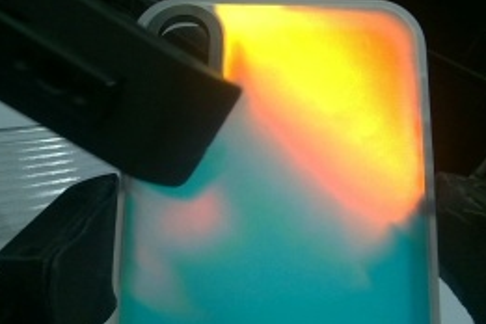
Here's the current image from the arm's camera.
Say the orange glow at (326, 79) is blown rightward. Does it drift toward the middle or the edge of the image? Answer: the edge
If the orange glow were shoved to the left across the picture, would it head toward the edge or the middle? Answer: the middle
